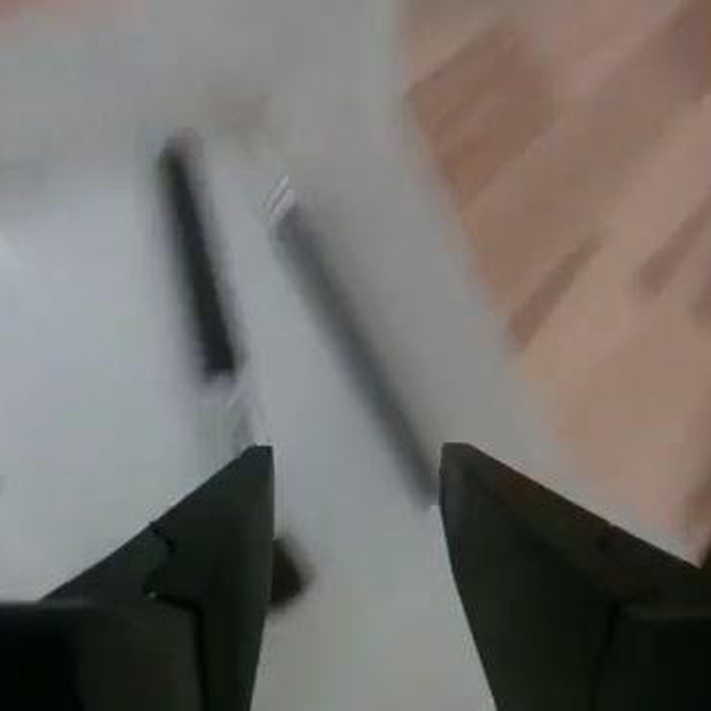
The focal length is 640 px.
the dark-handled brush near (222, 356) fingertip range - 4 in
